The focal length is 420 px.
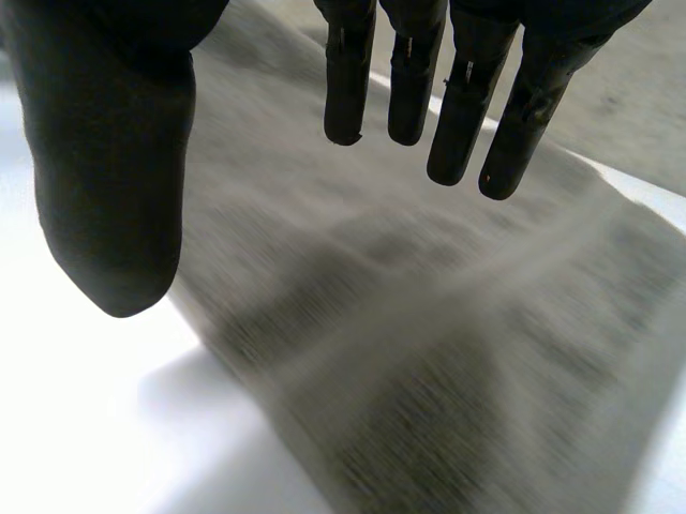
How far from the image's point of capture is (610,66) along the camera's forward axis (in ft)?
1.807

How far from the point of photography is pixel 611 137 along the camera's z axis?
57.5cm

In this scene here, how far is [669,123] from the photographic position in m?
0.534

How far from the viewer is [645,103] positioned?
0.542m

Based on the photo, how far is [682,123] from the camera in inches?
20.72

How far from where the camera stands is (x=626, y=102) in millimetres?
553

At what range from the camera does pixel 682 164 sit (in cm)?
53.9

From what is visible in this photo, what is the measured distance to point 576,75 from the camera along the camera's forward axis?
575mm

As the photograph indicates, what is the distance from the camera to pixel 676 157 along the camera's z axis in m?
0.540
